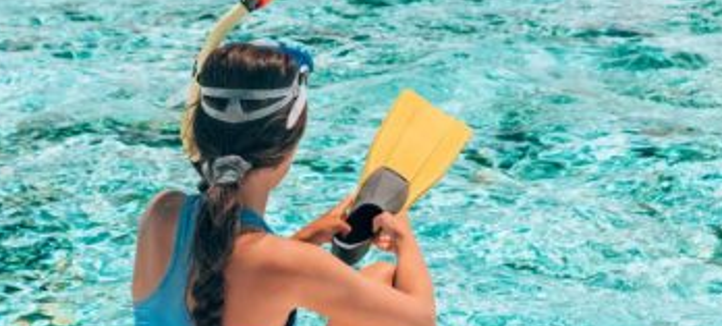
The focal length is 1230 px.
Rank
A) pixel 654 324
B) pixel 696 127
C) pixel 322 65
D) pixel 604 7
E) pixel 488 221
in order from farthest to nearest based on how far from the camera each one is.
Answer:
pixel 604 7, pixel 322 65, pixel 696 127, pixel 488 221, pixel 654 324

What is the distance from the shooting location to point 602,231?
20.4 feet

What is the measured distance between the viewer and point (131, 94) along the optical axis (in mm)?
8974

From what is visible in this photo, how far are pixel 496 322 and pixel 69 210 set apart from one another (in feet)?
8.21

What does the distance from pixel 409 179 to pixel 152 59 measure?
24.2ft

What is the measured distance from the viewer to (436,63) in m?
10.0

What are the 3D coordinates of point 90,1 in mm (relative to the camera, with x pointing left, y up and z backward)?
(2836, 1688, -12999)

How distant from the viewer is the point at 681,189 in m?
6.78

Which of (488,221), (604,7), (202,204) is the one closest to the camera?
(202,204)

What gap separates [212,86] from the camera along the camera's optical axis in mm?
2298

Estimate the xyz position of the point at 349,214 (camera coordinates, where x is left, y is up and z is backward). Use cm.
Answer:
(3, -12, -272)

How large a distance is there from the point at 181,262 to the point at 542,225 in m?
4.24

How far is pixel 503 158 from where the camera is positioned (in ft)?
24.5

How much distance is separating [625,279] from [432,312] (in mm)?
3216

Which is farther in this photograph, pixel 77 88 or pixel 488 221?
pixel 77 88

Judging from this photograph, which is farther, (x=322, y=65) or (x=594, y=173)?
(x=322, y=65)

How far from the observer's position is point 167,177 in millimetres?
7131

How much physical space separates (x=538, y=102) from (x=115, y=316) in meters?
4.31

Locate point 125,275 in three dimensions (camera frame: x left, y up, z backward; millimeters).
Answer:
(1105, -527, -5745)

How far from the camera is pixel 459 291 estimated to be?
5542 mm

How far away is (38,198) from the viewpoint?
261 inches

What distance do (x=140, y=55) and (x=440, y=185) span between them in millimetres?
4228

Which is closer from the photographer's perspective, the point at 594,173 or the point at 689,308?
the point at 689,308
